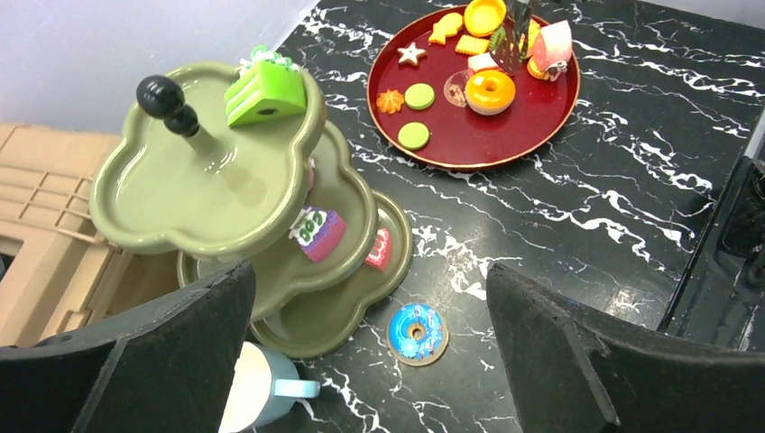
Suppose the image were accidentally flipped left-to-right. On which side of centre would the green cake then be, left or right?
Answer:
right
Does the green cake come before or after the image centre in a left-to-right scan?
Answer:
before
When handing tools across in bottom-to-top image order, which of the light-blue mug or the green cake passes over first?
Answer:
the light-blue mug
